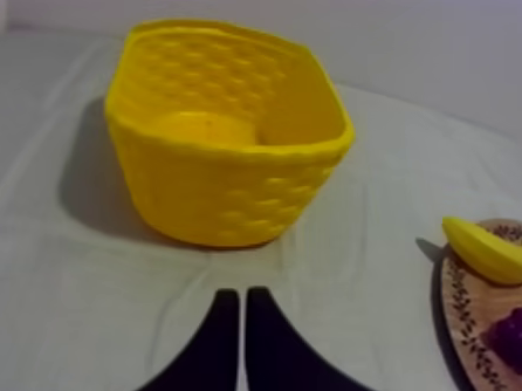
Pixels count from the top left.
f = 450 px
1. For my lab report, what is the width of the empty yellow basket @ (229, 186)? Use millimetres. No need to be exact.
~175 millimetres
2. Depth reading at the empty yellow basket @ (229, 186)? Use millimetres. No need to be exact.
~311 millimetres
